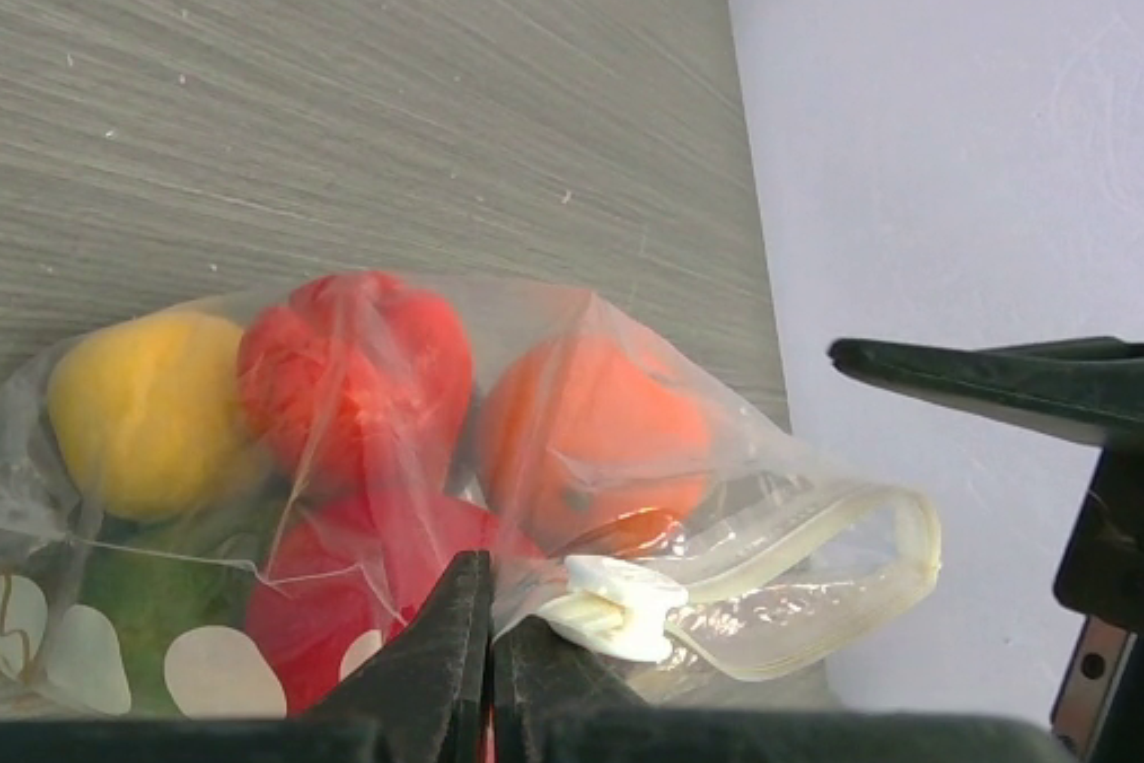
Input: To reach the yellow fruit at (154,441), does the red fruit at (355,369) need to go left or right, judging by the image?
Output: left
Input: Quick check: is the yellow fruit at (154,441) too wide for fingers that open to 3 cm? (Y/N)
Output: Y
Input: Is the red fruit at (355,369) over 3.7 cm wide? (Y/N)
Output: Y
